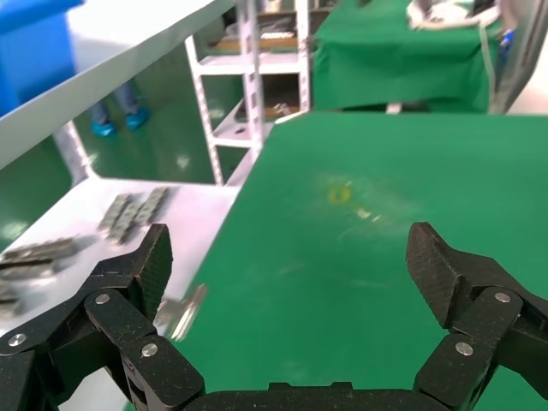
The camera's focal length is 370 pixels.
What depth does the camera see the spot at pixel 438,22 at? Roughly is fine. Answer: 1.2 m
What depth does the camera see the spot at pixel 18,199 at? Roughly is fine. Answer: 2.4 m
What depth does the camera see the spot at pixel 182,138 at? Roughly is fine. Answer: 2.7 m
